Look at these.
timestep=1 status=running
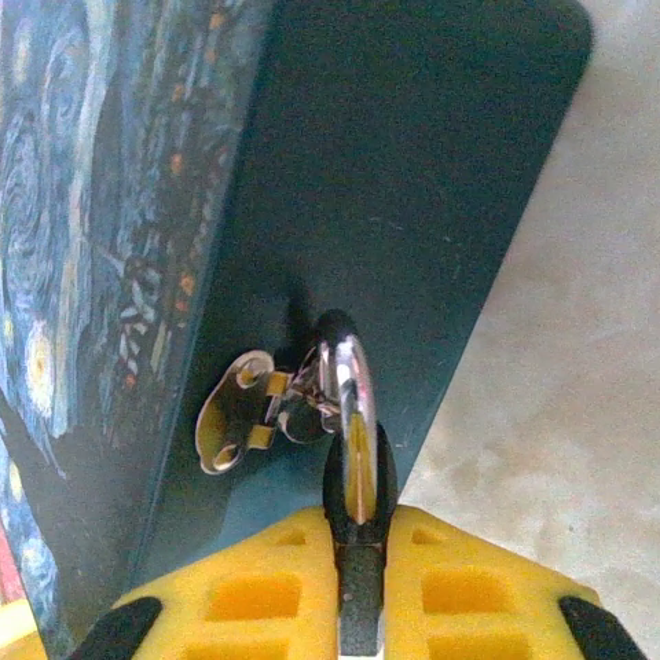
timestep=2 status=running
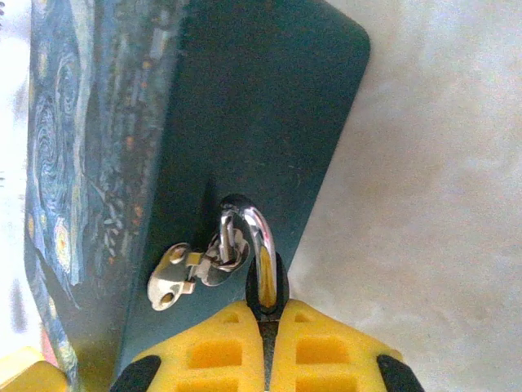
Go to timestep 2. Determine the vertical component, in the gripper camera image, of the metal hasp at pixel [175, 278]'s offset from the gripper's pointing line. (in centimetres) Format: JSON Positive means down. {"down_cm": -1.2}
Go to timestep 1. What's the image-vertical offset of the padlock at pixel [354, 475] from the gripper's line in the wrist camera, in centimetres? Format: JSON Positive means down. {"down_cm": -1.8}
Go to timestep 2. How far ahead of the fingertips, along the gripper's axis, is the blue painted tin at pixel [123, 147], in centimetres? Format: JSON {"value_cm": 1.5}
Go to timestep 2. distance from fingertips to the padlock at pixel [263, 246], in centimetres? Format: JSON {"value_cm": 2.5}
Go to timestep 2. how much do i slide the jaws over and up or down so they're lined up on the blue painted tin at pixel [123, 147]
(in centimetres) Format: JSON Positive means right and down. {"right_cm": -3.8, "down_cm": -4.8}
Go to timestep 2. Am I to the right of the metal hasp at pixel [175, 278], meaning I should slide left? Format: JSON {"value": true}
